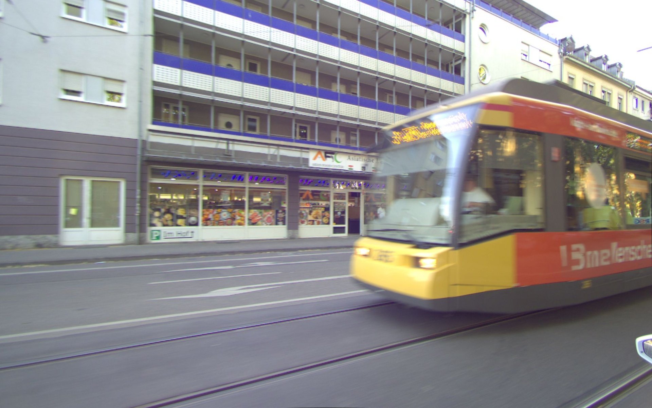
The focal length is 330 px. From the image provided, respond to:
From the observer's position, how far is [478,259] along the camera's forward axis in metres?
4.08

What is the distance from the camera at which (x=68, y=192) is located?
39.2ft

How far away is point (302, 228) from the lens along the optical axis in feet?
54.3

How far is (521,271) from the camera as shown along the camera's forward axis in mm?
4255

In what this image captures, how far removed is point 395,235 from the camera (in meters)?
5.17

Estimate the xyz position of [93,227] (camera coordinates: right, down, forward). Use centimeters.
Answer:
(-863, 74, 1228)

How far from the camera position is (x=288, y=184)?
52.7 ft

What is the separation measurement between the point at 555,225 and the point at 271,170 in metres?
12.5

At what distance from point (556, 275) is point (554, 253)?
0.29m

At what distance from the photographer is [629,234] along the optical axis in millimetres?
5548

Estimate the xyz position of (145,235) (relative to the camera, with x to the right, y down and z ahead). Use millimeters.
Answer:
(-7170, 1100, 13108)

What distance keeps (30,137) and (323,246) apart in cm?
1096

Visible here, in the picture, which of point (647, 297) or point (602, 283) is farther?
point (647, 297)

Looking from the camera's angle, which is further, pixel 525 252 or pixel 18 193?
pixel 18 193

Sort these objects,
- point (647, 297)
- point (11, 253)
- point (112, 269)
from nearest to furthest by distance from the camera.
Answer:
point (647, 297) < point (112, 269) < point (11, 253)

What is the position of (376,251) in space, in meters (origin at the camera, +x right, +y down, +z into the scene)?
(0.77, 0.70, 5.34)

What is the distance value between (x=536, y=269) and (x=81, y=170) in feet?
45.9

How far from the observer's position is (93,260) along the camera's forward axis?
402 inches

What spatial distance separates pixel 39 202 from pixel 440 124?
13.2 m

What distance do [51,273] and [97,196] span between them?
4285 millimetres

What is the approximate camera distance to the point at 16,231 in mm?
11113

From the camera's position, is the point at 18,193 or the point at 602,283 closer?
the point at 602,283

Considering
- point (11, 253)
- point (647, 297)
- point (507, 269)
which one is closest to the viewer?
point (507, 269)
